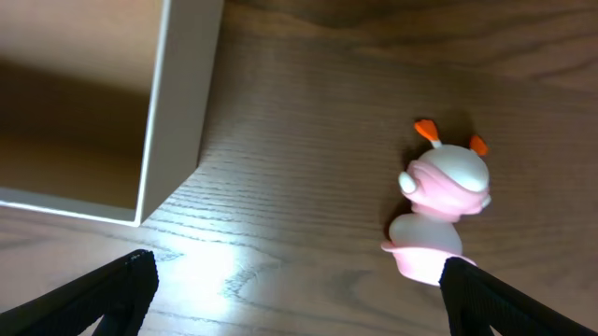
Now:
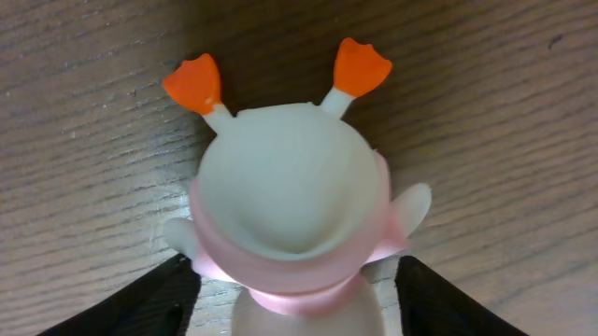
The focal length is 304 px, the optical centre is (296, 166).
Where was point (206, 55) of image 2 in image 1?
[431, 121]
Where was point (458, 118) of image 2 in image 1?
[497, 177]
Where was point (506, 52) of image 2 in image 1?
[520, 160]
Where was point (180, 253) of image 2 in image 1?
[396, 188]
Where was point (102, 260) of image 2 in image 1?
[330, 186]
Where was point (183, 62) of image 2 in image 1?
[422, 120]
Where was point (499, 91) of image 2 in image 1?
[513, 173]
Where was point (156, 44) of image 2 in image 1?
[411, 110]
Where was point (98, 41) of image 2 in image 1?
[393, 100]
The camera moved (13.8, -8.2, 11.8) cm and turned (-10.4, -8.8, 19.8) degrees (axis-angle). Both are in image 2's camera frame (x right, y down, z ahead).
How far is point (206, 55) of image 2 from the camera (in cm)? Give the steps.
Match in image 1: (431, 121)
Lens distortion: small
With the camera's turn undone = (431, 121) rotated by (10.4, 8.8, -19.8) degrees = (463, -2)
Shift in x = 463 - 206 = 257 px
Pixels from centre = 463 - 296 = 167 px
Depth = (focal length · move right - pixels from centre · move ahead) / shift = (304 · 13.8 - 167 · 11.8) / 257 = (4195.2 - 1970.6) / 257 = 2224.6 / 257 = 8.7 cm
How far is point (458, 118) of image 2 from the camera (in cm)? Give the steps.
Match in image 1: (497, 177)
Lens distortion: small
With the camera's turn undone = (497, 177) rotated by (10.4, 8.8, -19.8) degrees = (560, 31)
Shift in x = 560 - 458 = 102 px
Pixels from centre = 560 - 296 = 264 px
Depth = (focal length · move right - pixels from centre · move ahead) / shift = (304 · 13.8 - 264 · 11.8) / 102 = (4195.2 - 3115.2) / 102 = 1080 / 102 = 10.6 cm
